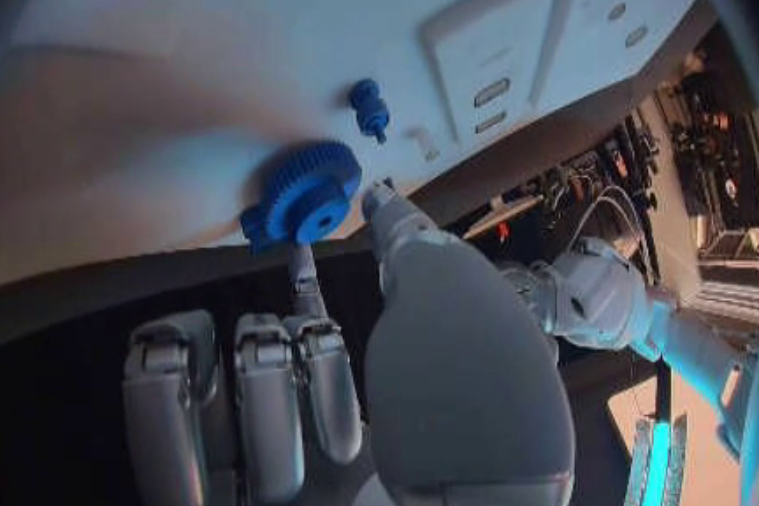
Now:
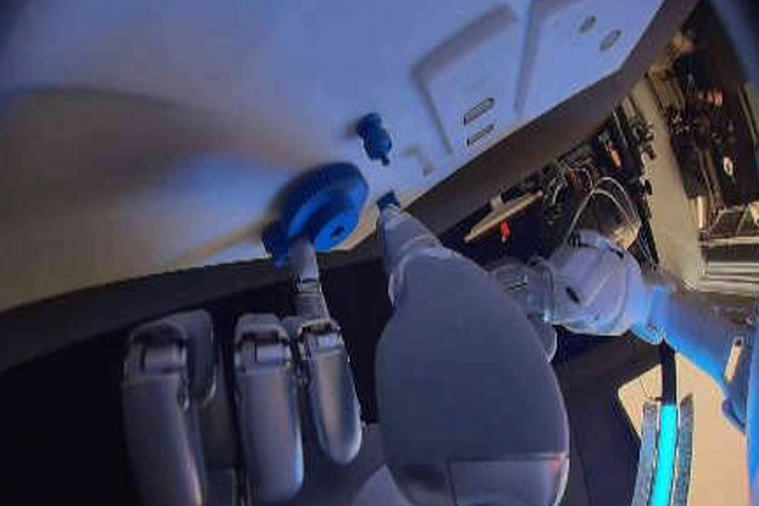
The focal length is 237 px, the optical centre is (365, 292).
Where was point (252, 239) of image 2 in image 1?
[231, 221]
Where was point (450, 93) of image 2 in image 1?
[462, 65]
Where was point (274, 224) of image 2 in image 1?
[254, 205]
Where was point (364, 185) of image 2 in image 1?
[357, 169]
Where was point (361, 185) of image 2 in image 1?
[353, 169]
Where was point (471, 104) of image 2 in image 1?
[484, 83]
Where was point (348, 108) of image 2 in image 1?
[341, 72]
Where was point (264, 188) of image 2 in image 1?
[239, 163]
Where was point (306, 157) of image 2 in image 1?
[288, 127]
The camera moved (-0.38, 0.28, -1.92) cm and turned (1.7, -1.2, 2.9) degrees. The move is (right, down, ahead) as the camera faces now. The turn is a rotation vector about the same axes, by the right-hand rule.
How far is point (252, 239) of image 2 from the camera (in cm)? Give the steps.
In image 1: (231, 221)
Lens distortion: too large to triangulate
Estimated depth ≈ 15.5 cm
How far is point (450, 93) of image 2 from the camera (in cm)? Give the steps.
In image 1: (462, 65)
Lens distortion: too large to triangulate
Estimated depth ≈ 10.0 cm
